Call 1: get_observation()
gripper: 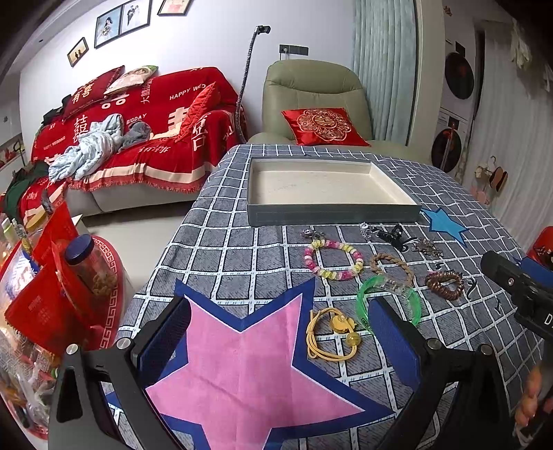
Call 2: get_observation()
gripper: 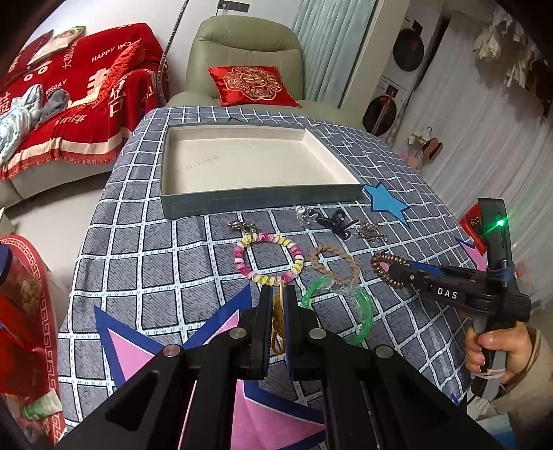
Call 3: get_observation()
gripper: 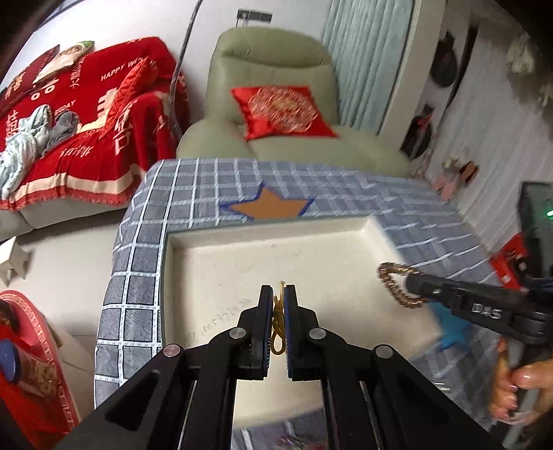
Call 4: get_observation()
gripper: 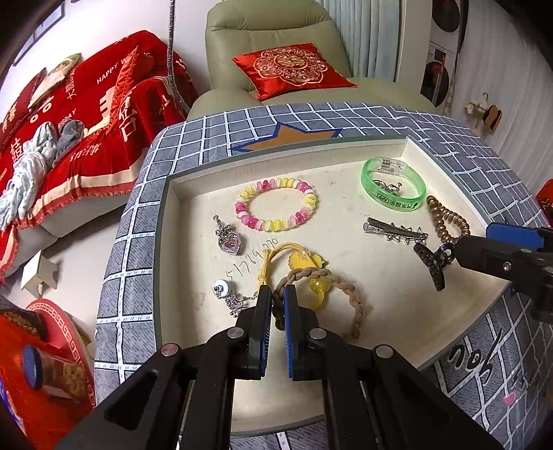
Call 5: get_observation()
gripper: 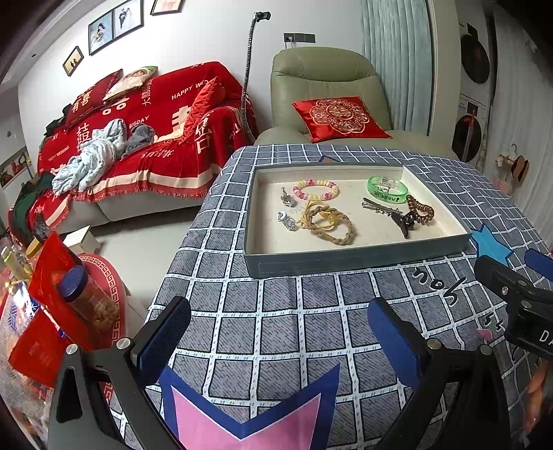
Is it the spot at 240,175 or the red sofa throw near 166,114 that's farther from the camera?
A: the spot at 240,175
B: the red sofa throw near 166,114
B
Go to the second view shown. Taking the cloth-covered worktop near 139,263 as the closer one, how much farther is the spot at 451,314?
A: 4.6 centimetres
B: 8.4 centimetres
A
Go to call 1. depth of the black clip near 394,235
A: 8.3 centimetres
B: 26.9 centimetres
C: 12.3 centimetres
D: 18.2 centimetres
B
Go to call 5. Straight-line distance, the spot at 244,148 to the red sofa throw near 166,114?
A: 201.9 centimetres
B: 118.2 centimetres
B
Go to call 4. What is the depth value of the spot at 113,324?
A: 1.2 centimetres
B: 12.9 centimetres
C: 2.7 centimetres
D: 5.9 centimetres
B
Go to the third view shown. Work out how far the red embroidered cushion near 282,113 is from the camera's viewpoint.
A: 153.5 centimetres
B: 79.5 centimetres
B
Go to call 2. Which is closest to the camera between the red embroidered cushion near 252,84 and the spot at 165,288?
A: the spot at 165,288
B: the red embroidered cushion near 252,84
A
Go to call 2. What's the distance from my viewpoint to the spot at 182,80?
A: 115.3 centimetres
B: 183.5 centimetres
A
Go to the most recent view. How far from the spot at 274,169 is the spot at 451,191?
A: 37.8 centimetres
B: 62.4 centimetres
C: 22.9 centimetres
A
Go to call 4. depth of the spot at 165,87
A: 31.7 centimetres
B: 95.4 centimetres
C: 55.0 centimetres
C
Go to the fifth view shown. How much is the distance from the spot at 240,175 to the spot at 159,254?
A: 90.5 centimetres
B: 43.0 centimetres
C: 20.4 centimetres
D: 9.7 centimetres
A
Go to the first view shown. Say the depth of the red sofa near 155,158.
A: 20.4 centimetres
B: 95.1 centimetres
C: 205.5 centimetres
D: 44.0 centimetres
B
